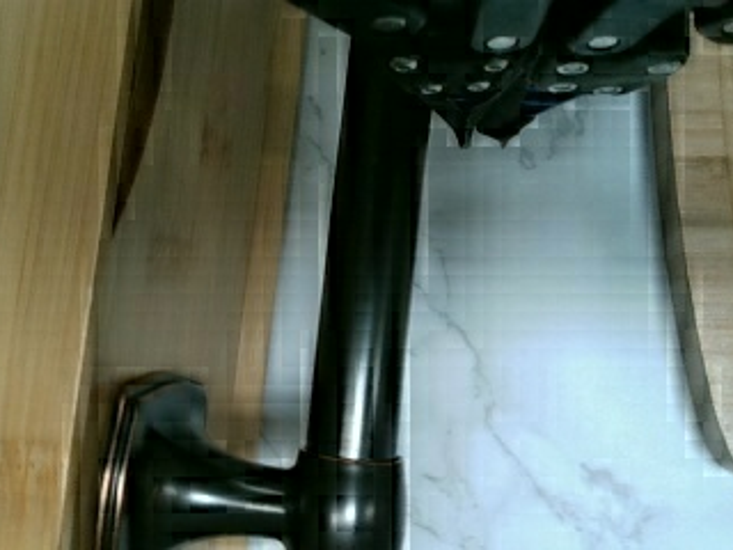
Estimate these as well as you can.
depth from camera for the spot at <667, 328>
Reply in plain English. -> The spot at <667, 328> is at a depth of 8.6 inches.
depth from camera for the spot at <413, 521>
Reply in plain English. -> The spot at <413, 521> is at a depth of 9.1 inches.
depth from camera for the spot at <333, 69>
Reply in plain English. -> The spot at <333, 69> is at a depth of 9.2 inches.
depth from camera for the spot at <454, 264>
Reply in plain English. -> The spot at <454, 264> is at a depth of 9.0 inches.
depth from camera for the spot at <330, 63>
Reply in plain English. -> The spot at <330, 63> is at a depth of 9.2 inches.
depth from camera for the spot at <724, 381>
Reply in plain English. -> The spot at <724, 381> is at a depth of 8.3 inches.
